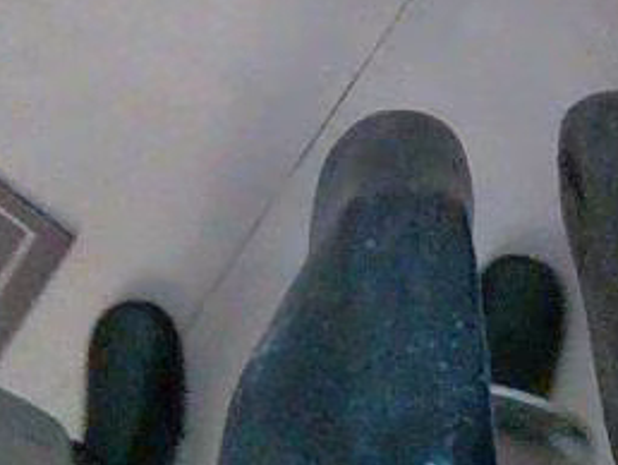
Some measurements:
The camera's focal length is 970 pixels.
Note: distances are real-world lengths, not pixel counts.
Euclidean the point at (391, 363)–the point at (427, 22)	61cm.
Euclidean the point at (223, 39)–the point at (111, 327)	21cm.
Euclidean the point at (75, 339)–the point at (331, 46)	28cm.
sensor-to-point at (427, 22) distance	65cm.
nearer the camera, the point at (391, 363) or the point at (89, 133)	The point at (391, 363).
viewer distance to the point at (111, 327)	69cm.
